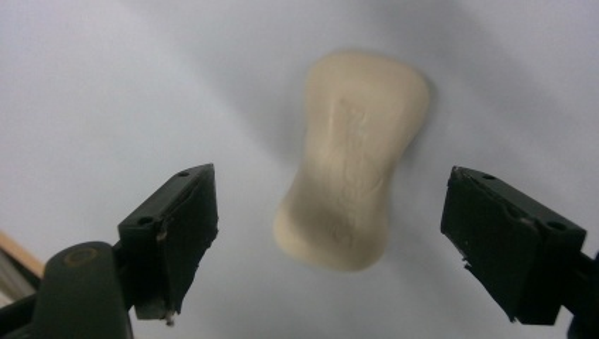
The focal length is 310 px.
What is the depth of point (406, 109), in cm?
11.5
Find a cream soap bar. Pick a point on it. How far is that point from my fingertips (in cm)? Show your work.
Where the fingertips would meet: pixel (323, 187), depth ~ 11.2 cm
Cream soap bar: pixel (353, 160), depth ~ 11.7 cm
Ahead = object depth - fingertip depth = 11.7 - 11.2 = 0.5 cm
Right of the fingertips ~ 1.2 cm
Down from the fingertips ~ -1.0 cm
Distance = sqrt(ahead**2 + right**2 + down**2) = sqrt(0.5**2 + 1.2**2 + (-1.0)**2) = 1.6 cm
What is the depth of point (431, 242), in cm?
15.6
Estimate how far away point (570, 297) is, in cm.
6.4
